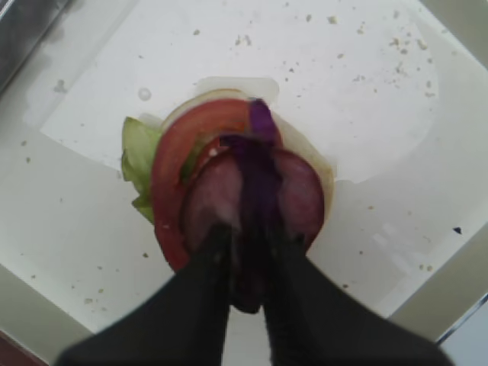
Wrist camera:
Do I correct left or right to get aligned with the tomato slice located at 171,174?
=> Left.
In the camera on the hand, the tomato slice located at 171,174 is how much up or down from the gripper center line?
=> Up: 10mm.
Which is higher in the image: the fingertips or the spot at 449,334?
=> The fingertips.
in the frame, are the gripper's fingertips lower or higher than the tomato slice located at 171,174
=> Lower.
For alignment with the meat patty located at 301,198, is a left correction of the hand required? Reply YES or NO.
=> NO.
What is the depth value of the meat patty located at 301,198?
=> 151mm.
